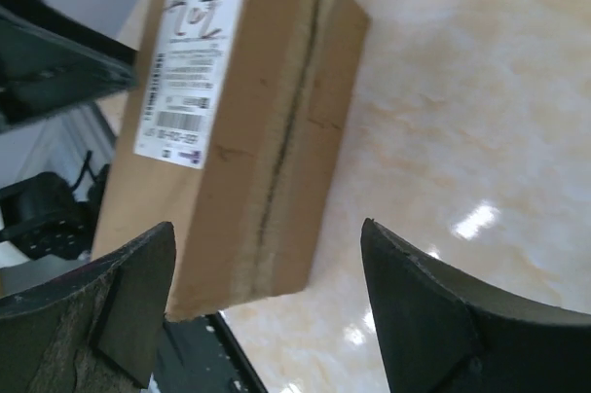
Which side of the fingers is the box located at x=235, y=116 on, and how far over? Tell me briefly.
Roughly 2.4 centimeters to the left.
Looking at the image, how far left or right of the fingertips is the label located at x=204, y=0? Tell me briefly.
Looks like 4.5 centimeters to the left.
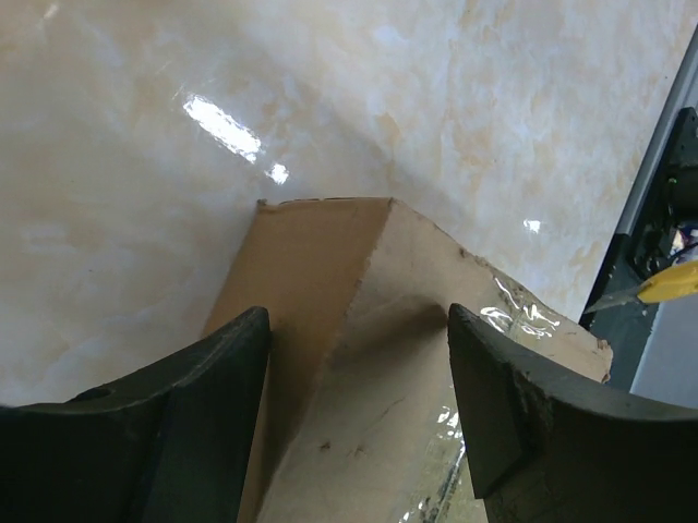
Which side of the fingers is the yellow utility knife on, and how far over? Tell me briefly.
Roughly 11.6 centimeters to the right.
